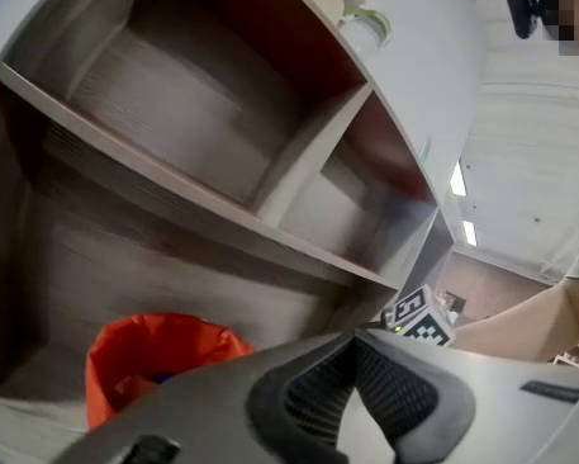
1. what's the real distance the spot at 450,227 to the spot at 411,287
Around 9.7 in
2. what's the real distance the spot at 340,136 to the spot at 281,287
Around 11.1 in
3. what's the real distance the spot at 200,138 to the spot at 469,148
Around 102.0 in
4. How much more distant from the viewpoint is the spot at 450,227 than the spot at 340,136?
Around 8.5 in
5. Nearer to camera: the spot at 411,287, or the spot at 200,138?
The spot at 200,138
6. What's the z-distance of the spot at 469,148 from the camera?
Around 57.9 in
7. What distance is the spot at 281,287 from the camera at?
Around 14.4 in
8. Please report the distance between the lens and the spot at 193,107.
Around 9.0 in
